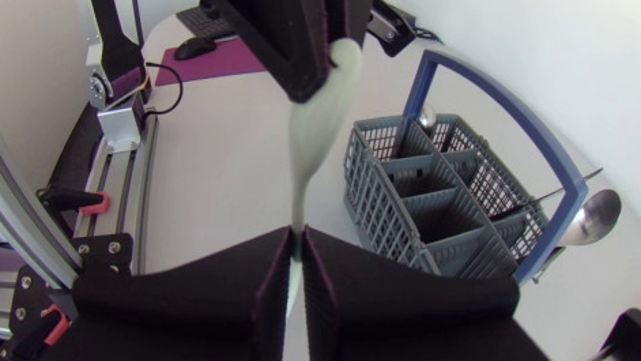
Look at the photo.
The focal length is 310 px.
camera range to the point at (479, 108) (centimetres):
64
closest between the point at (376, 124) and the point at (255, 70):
point at (376, 124)
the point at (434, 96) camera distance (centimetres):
65
